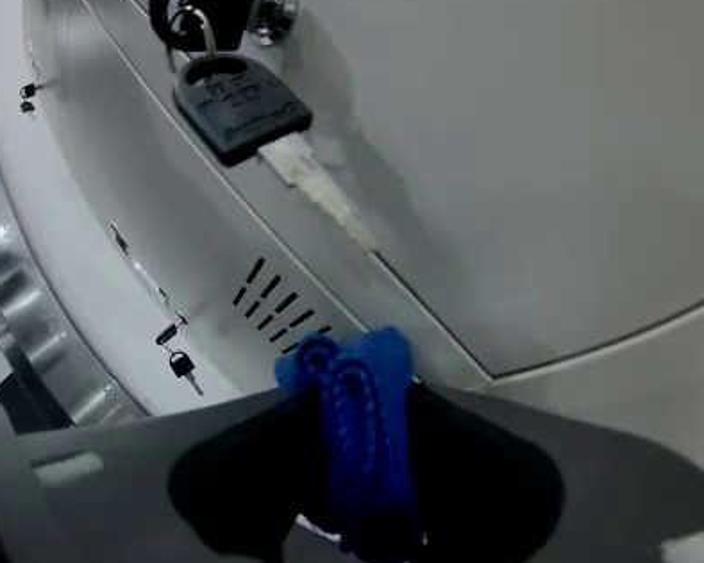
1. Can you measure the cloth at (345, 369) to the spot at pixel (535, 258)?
7.3 cm or so.
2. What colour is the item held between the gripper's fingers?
Blue
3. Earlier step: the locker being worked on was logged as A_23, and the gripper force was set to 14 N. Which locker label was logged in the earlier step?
The locker was logged as A_23.
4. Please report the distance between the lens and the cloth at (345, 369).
I'd estimate 9.8 cm.
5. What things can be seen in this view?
Keys, locker doors, vent slots, a cloth and gripper fingers
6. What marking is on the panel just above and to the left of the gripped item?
It has rows of short, dark slots cut into it, like a vent.
